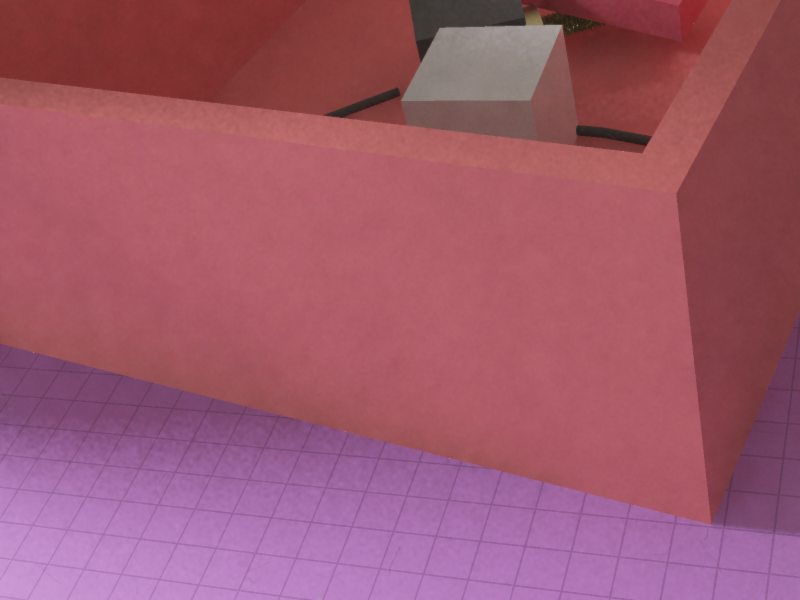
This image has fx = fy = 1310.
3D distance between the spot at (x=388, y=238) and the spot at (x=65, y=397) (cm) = 17.8
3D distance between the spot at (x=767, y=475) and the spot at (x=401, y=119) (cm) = 24.1
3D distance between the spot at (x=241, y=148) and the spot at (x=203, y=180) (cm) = 2.3
